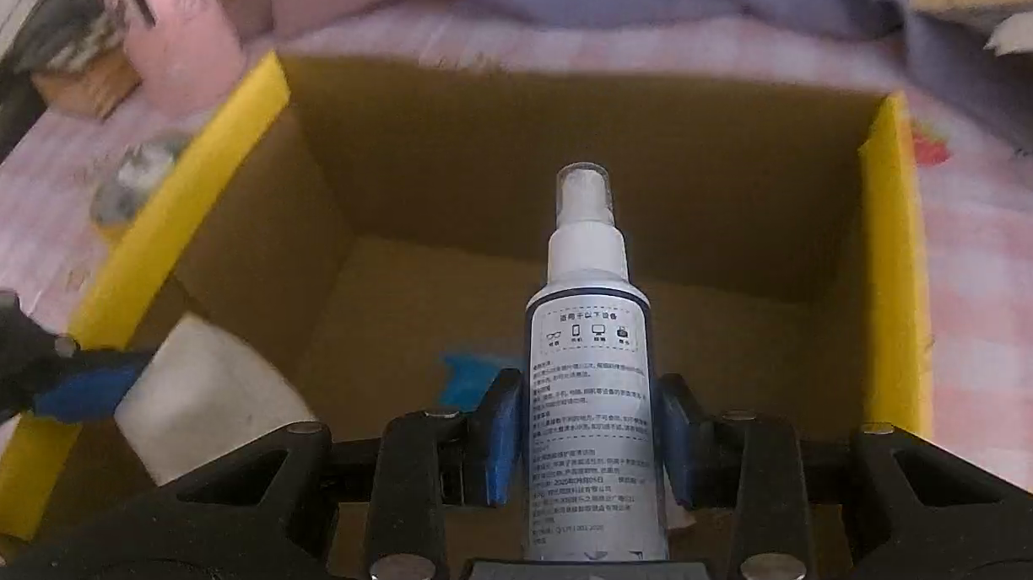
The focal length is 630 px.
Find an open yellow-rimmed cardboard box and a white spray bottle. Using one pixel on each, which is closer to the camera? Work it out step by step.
Open yellow-rimmed cardboard box: at (889, 214), depth ~ 15.9 cm
White spray bottle: at (589, 393), depth ~ 12.3 cm
Comparison: 12.3 < 15.9
Closer to the camera: white spray bottle
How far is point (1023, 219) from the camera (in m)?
0.287
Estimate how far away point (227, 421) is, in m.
0.131
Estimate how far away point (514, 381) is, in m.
0.130
